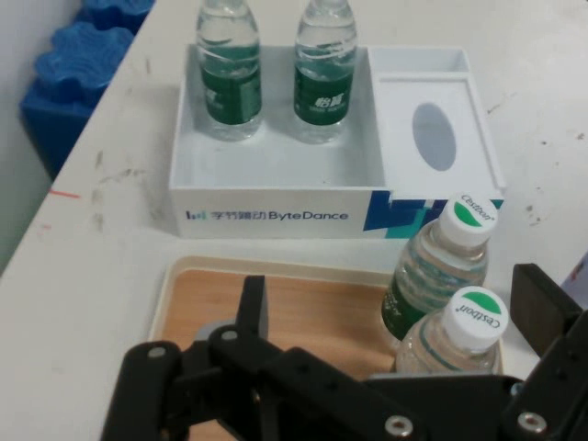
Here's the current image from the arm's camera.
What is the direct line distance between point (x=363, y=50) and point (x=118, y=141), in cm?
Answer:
About 28.6cm
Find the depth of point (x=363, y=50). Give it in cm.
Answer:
About 60.1cm
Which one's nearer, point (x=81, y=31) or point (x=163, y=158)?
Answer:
Point (x=163, y=158)
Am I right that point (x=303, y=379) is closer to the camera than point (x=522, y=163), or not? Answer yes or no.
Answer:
Yes
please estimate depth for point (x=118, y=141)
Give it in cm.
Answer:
About 61.6cm
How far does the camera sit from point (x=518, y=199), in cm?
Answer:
About 59.0cm
